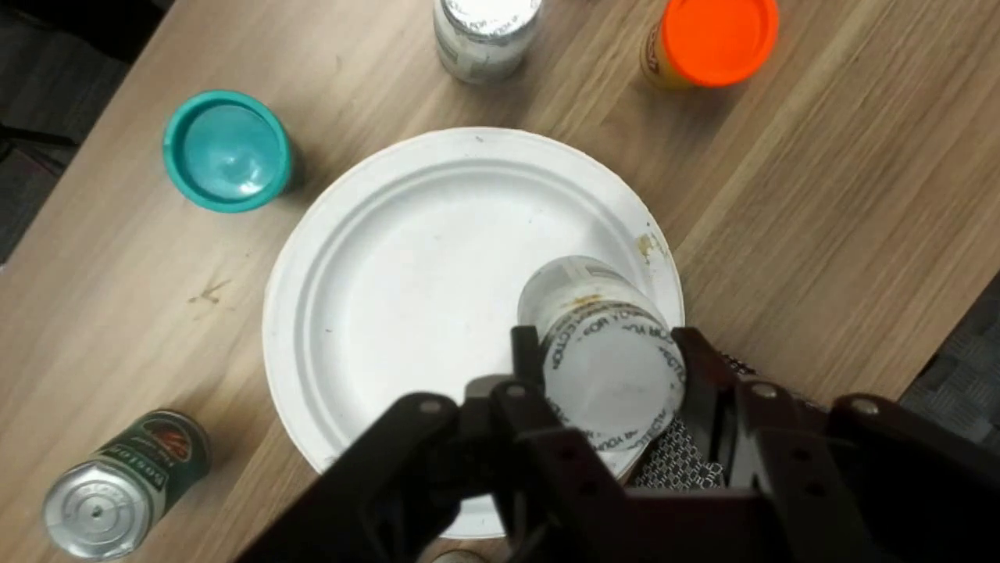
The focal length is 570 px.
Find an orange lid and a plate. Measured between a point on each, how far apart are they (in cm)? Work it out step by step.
Orange lid: pixel (716, 32), depth: about 25.0 cm
Plate: pixel (418, 245), depth: about 30.3 cm
Difference in the image plane: about 16.4 cm
Depth difference = 30.3 - 25.0 = 5.3 cm
Total distance = sqrt(difference in the image plane^2 + depth difference^2) = sqrt(16.4^2 + 5.3^2) = 17.2 cm
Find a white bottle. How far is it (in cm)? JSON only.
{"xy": [612, 368], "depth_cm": 15.2}
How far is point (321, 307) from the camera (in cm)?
29.9
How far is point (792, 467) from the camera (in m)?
0.093
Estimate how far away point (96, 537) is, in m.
0.247
